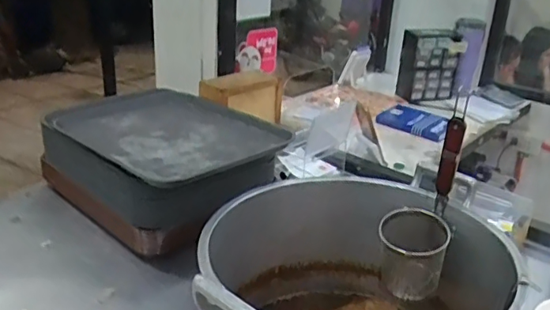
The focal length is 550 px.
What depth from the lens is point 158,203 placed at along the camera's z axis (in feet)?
3.354

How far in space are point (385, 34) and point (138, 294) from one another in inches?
57.38

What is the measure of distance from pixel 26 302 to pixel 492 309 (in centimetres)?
79.7

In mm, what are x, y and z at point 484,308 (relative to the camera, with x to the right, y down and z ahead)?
(372, 273, 967)

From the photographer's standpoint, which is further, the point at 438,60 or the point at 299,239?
the point at 438,60

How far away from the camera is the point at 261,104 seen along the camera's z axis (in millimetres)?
1409

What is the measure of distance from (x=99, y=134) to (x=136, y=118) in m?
0.103

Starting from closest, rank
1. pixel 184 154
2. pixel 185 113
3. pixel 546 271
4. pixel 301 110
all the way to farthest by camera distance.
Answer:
pixel 546 271
pixel 184 154
pixel 185 113
pixel 301 110

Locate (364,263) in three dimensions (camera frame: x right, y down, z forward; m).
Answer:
(0.185, 0.224, 1.125)

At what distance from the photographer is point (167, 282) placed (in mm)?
952

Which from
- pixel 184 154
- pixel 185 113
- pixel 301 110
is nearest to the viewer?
pixel 184 154

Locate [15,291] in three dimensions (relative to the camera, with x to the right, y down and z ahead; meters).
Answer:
(-0.439, 0.231, 0.923)

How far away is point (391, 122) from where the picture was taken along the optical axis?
1638 millimetres

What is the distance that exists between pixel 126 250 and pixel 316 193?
1.242 feet

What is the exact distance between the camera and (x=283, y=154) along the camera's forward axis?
4.334 feet

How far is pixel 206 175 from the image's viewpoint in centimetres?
102.5

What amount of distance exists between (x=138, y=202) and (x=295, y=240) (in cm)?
32.5

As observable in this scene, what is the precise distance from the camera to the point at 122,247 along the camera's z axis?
103.7 cm

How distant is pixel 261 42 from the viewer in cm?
172.8

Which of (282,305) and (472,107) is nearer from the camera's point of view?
(282,305)

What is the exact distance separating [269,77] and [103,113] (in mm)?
410

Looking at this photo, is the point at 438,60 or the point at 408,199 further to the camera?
the point at 438,60

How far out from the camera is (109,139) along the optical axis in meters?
1.115
